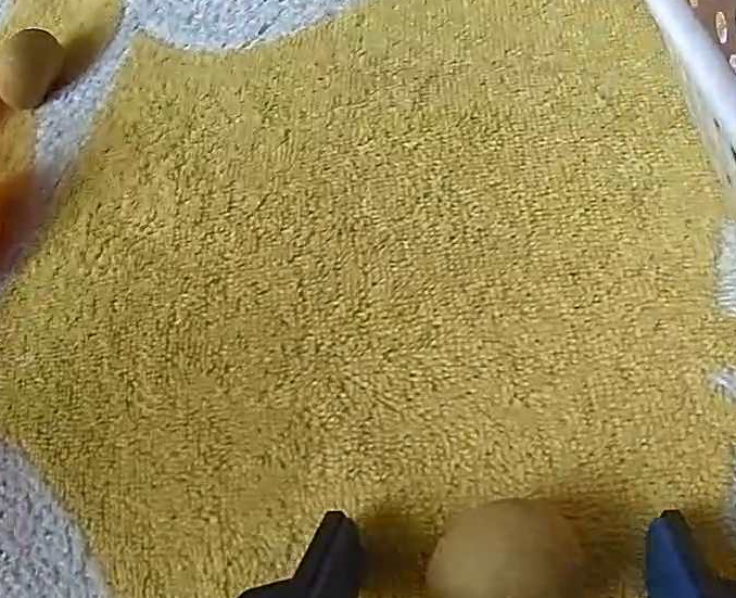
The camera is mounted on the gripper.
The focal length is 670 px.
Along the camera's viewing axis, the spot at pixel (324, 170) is 16.9cm out.
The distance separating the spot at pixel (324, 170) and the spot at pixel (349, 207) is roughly 1.4cm.
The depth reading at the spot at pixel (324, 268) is 15.6cm.
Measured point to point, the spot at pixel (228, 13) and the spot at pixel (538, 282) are 14.6cm apart.
